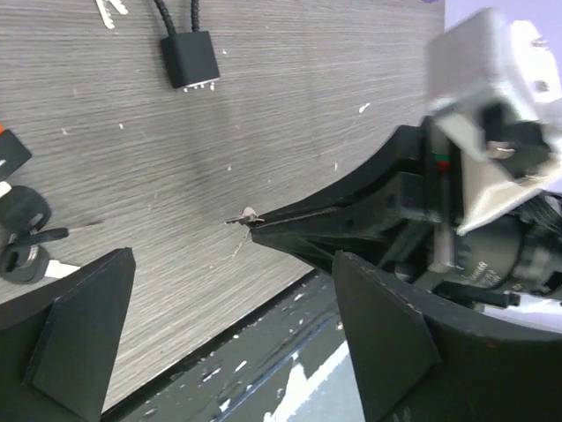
1. If we want the small silver key @ (244,216) and the black-headed key @ (22,213) less likely to touch, which way should the small silver key @ (244,216) be nudged sideways in the picture, right or left?
Right.
2. To swap the black-headed key @ (22,213) and the small silver key @ (244,216), which way should someone at the camera slide the black-headed key @ (22,213), left or right?
Right.
